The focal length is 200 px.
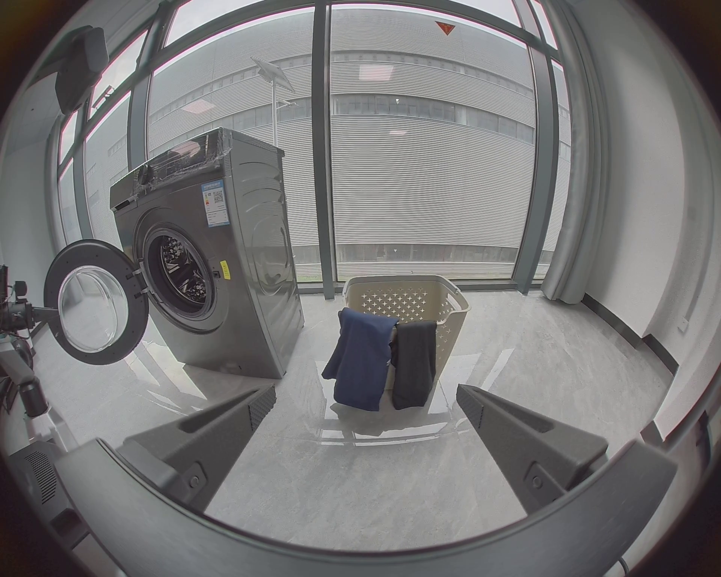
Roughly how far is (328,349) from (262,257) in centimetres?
50.8

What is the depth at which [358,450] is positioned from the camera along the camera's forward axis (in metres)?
0.476

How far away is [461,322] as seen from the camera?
53.2 cm

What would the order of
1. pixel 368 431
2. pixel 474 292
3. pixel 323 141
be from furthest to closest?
pixel 474 292 > pixel 323 141 > pixel 368 431

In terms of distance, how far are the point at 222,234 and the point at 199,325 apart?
39.2 cm

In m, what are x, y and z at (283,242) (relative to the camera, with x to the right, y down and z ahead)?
(-0.308, -0.178, 0.733)

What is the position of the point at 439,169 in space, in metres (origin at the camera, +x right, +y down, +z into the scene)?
(0.480, -0.726, 1.038)

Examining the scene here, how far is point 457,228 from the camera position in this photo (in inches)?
47.81

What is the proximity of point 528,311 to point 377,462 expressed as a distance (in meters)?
1.299

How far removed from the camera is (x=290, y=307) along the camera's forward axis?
808 millimetres

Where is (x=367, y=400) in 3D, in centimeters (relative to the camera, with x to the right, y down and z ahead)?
(2.0, 36.6, 57.6)

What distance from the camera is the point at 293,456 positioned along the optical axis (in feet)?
1.467

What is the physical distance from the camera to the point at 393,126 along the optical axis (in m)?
0.923

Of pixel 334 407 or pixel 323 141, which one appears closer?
pixel 334 407

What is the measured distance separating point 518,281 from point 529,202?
2.059 feet

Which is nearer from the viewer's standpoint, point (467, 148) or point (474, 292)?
point (467, 148)

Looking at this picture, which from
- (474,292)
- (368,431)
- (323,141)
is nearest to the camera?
(368,431)

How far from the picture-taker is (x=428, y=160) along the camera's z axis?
3.331ft

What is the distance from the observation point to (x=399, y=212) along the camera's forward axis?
1168mm

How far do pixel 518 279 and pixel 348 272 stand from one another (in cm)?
136.6

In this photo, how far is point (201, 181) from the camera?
35.5 centimetres

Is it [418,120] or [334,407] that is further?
[418,120]

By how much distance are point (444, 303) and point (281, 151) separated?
87.5 cm
